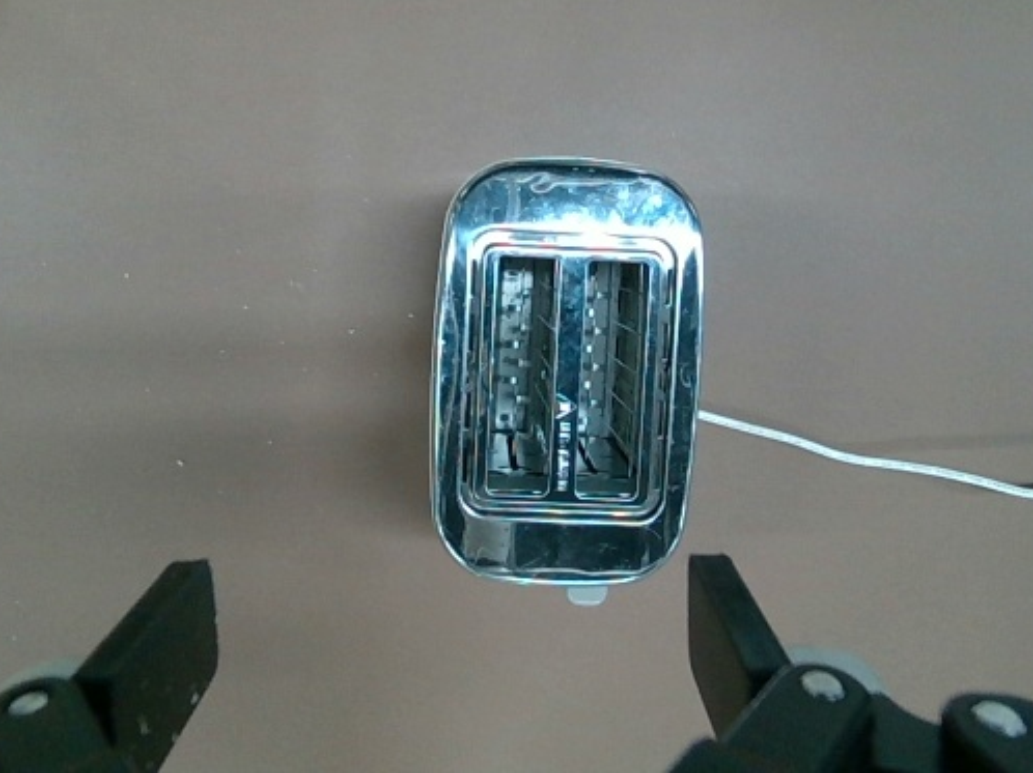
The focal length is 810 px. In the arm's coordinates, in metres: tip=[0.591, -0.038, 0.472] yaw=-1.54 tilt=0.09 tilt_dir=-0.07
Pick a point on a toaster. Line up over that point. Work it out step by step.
Toaster: at (571, 369)
Going straight down, the gripper lands at: (476, 370)
Error right in the image: about 0.055 m
Error up in the image: about -0.002 m
Image right, in the arm's axes = (cos(yaw), sin(yaw)) = (cos(-1.54), sin(-1.54)) = (0.031, -1.000)
Image up, in the arm's axes = (-sin(yaw), cos(yaw)) = (1.000, 0.031)
Move = error right * image right + error up * image up = 0.055 * (0.031, -1.000) + (-0.002) * (1.000, 0.031) = (0.000, -0.055) m
Target = tip + move = (0.591, -0.038) + (0.000, -0.055) = (0.591, -0.093) m
Length of the move = sqrt(0.000^2 + (-0.055)^2) = 0.055 m
Lined up already (within 0.02 m)? 0.055 >= 0.02, so no
